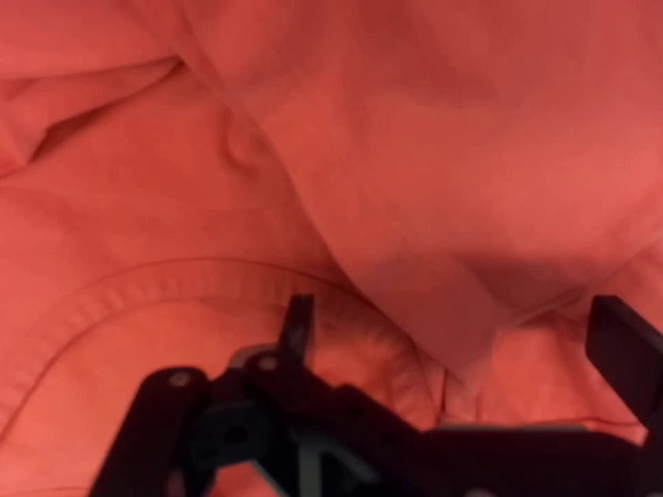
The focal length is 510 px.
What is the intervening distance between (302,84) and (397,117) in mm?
28

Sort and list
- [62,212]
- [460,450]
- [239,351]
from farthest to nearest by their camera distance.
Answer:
[62,212] > [239,351] > [460,450]

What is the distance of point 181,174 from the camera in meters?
0.162

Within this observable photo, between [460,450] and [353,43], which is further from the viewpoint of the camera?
[353,43]

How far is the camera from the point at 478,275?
0.155m

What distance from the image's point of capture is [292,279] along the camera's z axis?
0.548 ft

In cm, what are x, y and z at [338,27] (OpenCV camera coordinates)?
(0.2, -6.0, 13.8)

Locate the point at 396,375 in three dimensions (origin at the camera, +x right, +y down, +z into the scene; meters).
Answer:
(0.022, 0.043, 0.171)

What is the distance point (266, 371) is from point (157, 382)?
0.89 inches

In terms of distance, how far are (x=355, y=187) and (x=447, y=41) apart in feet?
0.157

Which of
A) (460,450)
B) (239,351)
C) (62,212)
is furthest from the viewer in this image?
(62,212)

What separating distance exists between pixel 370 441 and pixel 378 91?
0.321 feet

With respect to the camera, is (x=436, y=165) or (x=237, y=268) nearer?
(x=436, y=165)

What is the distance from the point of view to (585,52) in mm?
142

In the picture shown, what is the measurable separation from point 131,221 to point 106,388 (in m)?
0.056

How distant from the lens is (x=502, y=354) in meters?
0.175

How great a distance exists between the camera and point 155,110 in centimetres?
15.9

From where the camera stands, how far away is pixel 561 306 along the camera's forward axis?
0.166 m

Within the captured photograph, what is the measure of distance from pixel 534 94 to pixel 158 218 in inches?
4.76

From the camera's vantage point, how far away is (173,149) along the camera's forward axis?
6.37 inches

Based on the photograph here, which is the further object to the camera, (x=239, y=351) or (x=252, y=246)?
(x=252, y=246)

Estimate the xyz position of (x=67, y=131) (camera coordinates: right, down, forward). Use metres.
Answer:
(-0.081, -0.036, 0.160)

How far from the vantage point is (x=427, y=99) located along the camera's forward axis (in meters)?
0.144
